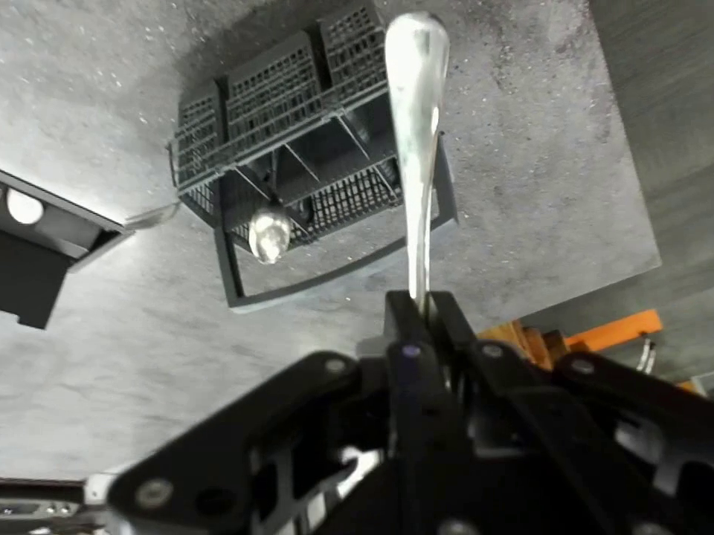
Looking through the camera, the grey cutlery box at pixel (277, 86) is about eighteen inches away.
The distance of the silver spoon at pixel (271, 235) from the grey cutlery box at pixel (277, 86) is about five inches.
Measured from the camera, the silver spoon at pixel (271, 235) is nineteen inches away.
